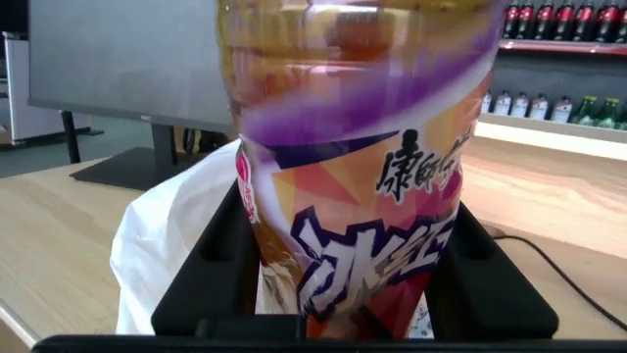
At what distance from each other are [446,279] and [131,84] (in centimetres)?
63.4

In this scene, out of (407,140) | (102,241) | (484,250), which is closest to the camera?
(407,140)

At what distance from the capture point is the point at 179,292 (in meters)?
0.07

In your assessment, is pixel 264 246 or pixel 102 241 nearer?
pixel 264 246

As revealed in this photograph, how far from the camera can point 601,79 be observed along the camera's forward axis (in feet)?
3.04

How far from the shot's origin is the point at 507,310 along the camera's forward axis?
6.7 cm

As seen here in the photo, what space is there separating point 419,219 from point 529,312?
0.03 meters

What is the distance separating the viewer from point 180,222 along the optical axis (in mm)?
269

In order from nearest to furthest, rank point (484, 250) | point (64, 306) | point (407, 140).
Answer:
point (407, 140) < point (484, 250) < point (64, 306)

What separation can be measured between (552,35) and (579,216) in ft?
2.50

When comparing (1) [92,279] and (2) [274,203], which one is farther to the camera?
(1) [92,279]

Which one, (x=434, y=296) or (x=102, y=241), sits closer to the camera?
(x=434, y=296)

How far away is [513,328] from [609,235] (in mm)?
559

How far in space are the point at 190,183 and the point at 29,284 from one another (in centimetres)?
22.8

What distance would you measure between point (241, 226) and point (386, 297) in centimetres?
4.4

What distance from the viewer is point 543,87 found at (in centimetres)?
98.0

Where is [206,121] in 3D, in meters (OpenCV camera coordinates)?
(-0.183, -0.097, 0.552)

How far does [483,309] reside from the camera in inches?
2.65

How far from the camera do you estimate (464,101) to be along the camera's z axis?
2.46 inches

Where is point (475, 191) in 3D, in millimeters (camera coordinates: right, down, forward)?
(269, 23, 529)

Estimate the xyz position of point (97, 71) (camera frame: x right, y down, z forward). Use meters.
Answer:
(-0.389, -0.193, 0.576)

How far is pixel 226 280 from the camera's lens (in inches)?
2.94

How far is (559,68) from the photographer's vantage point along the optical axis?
0.96m
